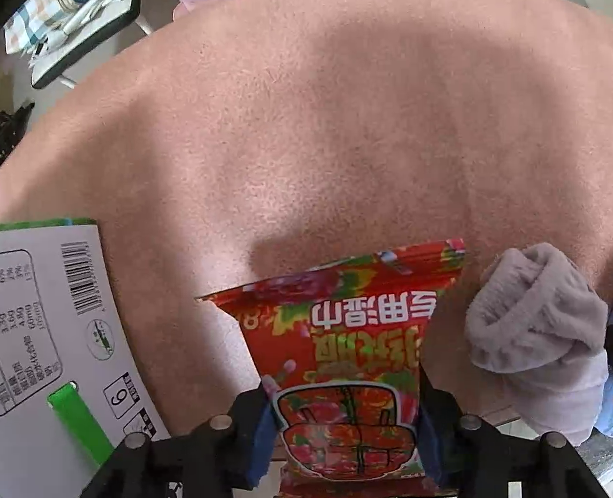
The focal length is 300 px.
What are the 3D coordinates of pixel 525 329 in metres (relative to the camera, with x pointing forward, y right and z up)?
(0.081, 0.075, -0.026)

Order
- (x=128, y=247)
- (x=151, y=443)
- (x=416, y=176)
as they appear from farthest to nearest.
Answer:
(x=128, y=247)
(x=416, y=176)
(x=151, y=443)

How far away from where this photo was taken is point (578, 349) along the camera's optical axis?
0.246ft

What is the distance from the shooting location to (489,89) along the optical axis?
86 millimetres

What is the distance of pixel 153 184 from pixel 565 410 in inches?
7.93

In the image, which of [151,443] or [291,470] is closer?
[151,443]

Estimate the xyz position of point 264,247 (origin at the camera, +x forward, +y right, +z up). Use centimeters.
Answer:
(10.7, -1.5, 0.1)

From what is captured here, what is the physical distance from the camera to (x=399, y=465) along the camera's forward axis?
8.6 cm

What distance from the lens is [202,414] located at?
12.0 centimetres

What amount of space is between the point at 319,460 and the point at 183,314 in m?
0.079

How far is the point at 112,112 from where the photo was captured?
0.118 meters

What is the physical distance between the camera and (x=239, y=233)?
0.355 feet

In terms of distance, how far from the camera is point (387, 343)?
0.264 ft

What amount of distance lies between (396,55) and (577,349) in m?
0.132

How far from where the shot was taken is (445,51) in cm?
8.8

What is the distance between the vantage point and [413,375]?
8.0cm

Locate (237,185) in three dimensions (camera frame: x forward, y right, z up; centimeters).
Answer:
(10.7, -2.6, 2.3)

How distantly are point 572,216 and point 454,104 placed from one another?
0.208 ft

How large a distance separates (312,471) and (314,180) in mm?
110

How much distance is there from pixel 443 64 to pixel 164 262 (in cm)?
13.5

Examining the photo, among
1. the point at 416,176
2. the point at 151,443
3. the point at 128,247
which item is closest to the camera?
the point at 151,443

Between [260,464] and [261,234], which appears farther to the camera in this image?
[261,234]

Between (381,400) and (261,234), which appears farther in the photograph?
(261,234)
